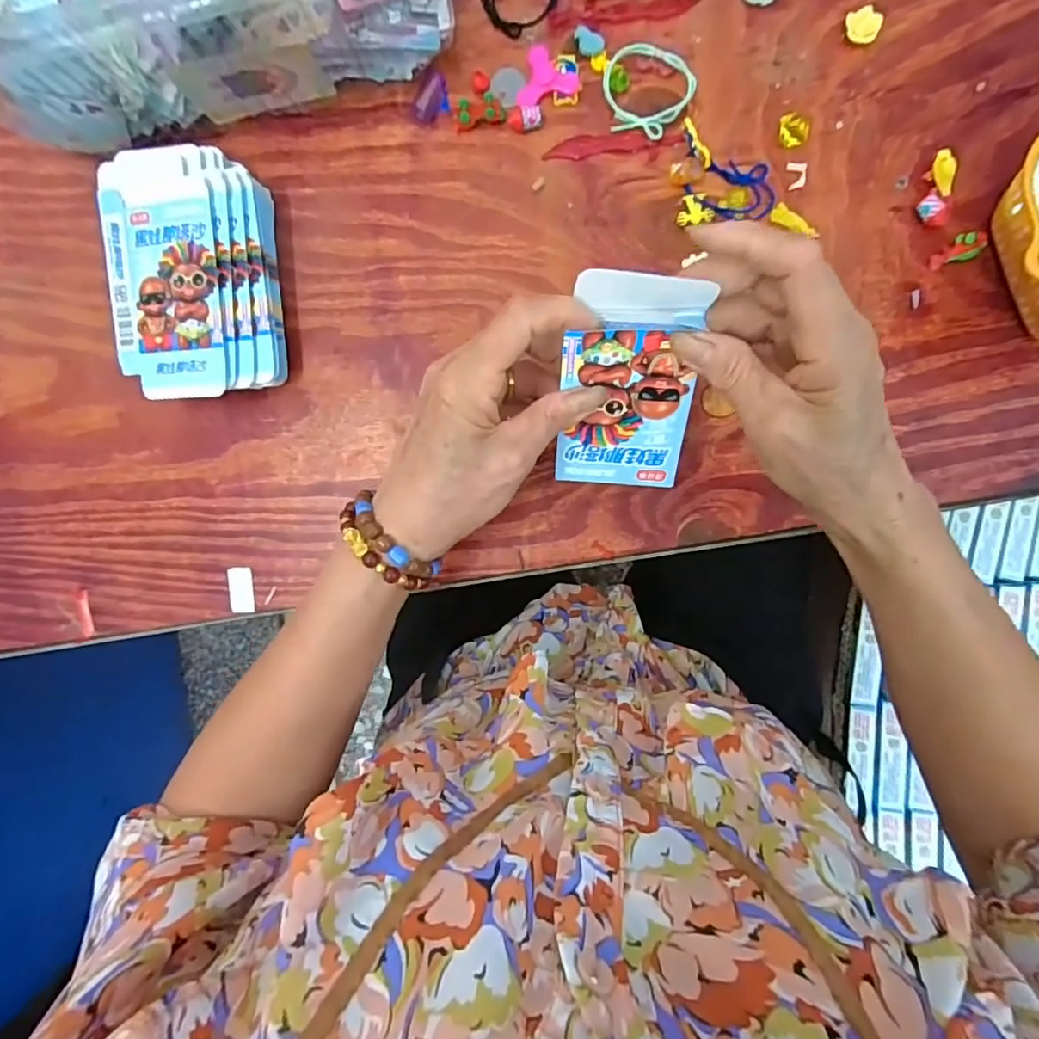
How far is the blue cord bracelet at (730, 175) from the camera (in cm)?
37.2
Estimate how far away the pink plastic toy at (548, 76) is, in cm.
37.9
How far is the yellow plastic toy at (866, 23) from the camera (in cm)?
36.5
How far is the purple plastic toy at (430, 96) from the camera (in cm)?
38.4
